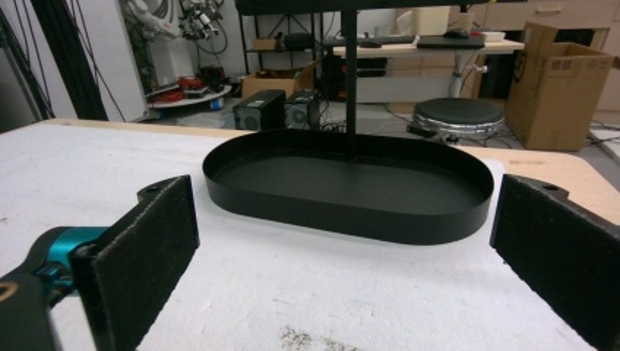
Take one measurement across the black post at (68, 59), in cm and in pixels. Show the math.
Real size ~ 10.1 cm
Edge pixels: (58, 64), (83, 54)
Size in the image = sqrt((83 - 58)**2 + (64 - 54)**2) = 27 px
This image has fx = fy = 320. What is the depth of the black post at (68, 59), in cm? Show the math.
Depth = focal length * real size / size in the image = 320 * 10.1 / 27 = 119.7 cm
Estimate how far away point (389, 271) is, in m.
0.24
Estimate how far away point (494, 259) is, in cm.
24.1
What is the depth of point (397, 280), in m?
0.23
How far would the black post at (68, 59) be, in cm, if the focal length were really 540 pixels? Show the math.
Depth = focal length * real size / size in the image = 540 * 10.1 / 27 = 202.0 cm
